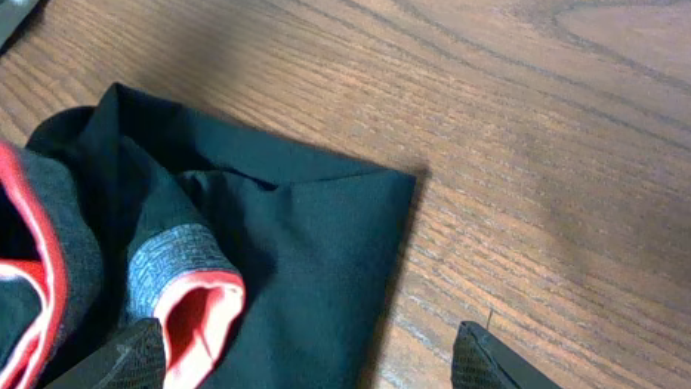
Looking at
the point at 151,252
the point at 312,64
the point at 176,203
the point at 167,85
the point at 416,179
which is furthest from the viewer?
the point at 167,85

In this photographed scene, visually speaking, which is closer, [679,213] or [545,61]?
[679,213]

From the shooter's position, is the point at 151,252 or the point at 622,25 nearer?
the point at 151,252

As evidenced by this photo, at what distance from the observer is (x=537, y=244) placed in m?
0.243

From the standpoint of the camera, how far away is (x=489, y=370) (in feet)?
0.278

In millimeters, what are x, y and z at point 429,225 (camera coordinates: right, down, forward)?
(44, 16, 260)

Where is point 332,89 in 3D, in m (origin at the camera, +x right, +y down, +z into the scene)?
(-0.009, -0.066, 0.301)

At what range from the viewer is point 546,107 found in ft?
0.863

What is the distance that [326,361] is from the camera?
22.4cm

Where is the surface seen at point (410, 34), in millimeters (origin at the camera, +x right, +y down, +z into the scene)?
(40, -99, 298)

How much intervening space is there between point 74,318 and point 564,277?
0.234m

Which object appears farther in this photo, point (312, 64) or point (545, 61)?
point (312, 64)

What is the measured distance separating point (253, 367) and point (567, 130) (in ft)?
0.648

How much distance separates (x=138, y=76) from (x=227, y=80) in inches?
3.11

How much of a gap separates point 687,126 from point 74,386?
0.906ft

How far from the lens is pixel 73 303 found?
8.55 inches

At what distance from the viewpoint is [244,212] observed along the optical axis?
0.263 meters

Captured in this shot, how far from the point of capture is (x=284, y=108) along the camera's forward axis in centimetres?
30.6

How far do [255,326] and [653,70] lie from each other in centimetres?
23.9

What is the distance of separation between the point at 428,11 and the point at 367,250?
0.520ft

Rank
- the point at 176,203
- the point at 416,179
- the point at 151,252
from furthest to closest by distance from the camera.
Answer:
the point at 416,179, the point at 176,203, the point at 151,252

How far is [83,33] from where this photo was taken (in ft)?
1.250

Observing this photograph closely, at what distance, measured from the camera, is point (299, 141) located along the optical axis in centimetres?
29.5
